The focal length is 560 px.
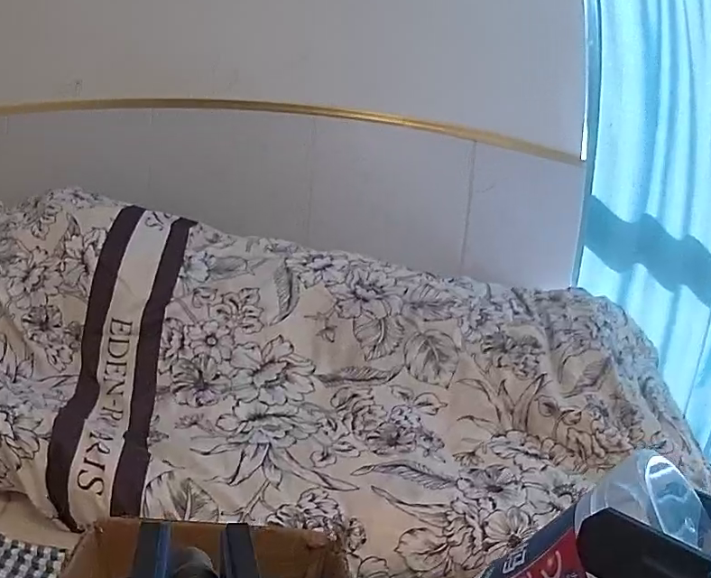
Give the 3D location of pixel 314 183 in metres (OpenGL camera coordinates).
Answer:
(-0.090, 0.253, -1.331)

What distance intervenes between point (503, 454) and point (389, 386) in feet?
0.667

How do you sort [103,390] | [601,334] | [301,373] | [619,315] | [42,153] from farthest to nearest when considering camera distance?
1. [42,153]
2. [619,315]
3. [601,334]
4. [301,373]
5. [103,390]

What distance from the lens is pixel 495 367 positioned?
2.850 ft

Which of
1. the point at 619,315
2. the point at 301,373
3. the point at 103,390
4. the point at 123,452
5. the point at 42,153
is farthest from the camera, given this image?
the point at 42,153

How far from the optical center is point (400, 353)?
0.880 m

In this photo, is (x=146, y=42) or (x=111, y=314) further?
(x=146, y=42)

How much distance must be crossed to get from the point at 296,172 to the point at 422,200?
1.032 feet

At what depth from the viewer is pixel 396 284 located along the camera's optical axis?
38.15 inches

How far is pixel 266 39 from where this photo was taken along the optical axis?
126.2cm

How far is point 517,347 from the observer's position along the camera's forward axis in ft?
2.941

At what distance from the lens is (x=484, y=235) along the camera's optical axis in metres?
1.410

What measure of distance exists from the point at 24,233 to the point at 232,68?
0.679 m

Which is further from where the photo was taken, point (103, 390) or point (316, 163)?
point (316, 163)

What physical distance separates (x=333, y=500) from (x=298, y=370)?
0.879ft

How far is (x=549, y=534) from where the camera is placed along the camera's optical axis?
0.164 m

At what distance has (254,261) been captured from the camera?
3.083 feet

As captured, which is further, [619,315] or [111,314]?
[619,315]

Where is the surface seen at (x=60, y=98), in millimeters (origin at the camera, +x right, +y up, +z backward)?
(-696, 516, -1215)

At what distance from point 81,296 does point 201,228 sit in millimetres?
294

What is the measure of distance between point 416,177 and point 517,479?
0.844m

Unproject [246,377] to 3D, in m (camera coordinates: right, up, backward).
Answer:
(-0.163, -0.133, -0.817)

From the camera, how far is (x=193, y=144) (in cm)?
127.7
